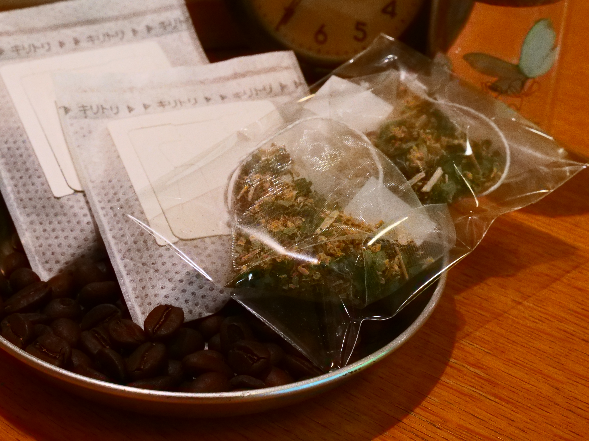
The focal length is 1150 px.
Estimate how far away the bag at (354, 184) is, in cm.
29.0
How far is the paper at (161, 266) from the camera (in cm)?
31.1
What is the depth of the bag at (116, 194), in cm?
31.1
